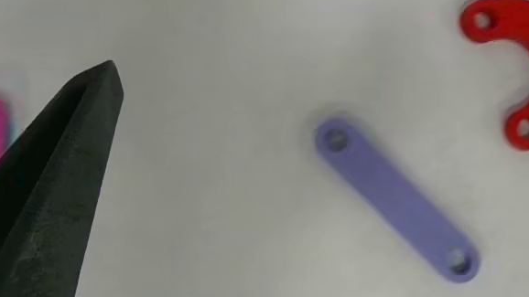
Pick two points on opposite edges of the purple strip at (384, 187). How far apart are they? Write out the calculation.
Physical span ≈ 8.8 cm
Opposite edges: (322, 125), (473, 276)
Apparent span = √((473 - 322)² + (276 - 125)²) = 214 px
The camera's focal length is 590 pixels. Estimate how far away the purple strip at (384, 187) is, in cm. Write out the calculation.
Distance = focal length × physical span / apparent span = 590 × 8.8 / 214 = 24.3 cm
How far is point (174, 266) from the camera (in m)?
0.241
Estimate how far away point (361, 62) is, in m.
0.259
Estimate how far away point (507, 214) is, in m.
0.254
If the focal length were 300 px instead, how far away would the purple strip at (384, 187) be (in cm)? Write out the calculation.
Distance = focal length × physical span / apparent span = 300 × 8.8 / 214 = 12.3 cm
